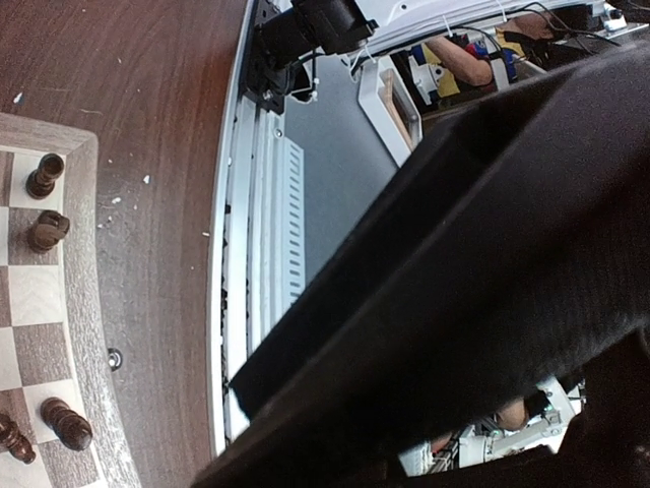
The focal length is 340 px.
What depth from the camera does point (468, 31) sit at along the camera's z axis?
1.786 ft

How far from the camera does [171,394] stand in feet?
0.703

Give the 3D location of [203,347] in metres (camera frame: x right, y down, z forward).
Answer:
(-0.103, 0.073, 0.251)

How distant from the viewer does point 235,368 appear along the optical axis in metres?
0.273

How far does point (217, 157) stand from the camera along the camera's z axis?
0.298 m

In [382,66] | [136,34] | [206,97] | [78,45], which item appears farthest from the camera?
[382,66]

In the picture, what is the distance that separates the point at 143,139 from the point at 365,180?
0.411 metres

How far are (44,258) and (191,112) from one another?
0.191m

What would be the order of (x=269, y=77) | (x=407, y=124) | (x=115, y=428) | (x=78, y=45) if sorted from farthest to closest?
1. (x=407, y=124)
2. (x=269, y=77)
3. (x=78, y=45)
4. (x=115, y=428)

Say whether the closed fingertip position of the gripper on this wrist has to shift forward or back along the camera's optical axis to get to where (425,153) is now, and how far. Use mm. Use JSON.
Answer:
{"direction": "back", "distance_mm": 33}

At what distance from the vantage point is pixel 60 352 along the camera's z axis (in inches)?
5.34

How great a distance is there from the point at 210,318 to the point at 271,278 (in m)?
0.085

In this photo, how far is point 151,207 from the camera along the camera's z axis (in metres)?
0.230

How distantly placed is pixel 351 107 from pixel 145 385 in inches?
22.06

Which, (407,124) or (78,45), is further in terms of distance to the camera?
(407,124)

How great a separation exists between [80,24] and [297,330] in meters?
0.293

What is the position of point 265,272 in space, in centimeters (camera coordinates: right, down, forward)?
(-6.6, 1.8, 32.4)

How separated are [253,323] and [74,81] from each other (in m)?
0.252

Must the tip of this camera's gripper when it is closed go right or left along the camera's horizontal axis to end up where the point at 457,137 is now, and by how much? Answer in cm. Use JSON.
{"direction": "right", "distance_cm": 2.1}

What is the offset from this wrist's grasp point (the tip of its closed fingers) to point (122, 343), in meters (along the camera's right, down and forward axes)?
(-0.141, 0.006, 0.098)

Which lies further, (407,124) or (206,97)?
(407,124)

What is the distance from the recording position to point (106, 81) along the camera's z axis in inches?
7.82

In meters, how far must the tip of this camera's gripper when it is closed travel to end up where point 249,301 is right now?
0.227

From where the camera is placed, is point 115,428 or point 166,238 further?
point 166,238

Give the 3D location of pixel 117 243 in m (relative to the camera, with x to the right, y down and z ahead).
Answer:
(-0.148, -0.007, 0.201)

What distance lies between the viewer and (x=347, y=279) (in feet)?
0.197

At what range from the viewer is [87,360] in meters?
0.149
